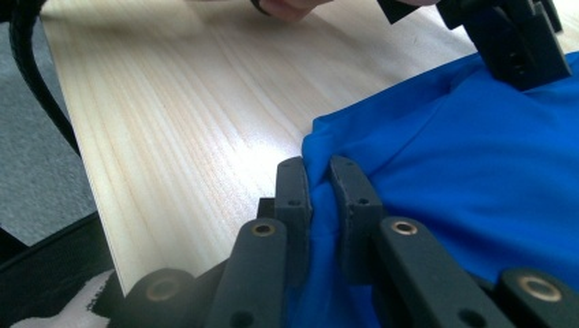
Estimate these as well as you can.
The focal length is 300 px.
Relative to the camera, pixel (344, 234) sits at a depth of 7.9 centimeters.
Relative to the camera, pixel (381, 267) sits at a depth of 6.8 centimeters.
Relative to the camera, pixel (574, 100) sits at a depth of 12.0 centimeters.
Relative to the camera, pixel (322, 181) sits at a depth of 10.1 centimeters.
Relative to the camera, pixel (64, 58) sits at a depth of 16.5 centimeters.
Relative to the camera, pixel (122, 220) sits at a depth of 11.4 centimeters.
